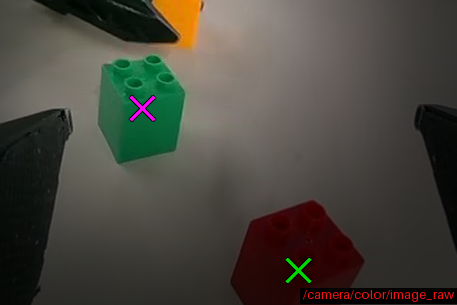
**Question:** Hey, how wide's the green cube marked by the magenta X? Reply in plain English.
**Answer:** The true width of the green cube marked by the magenta X is 4.4 centimetres.

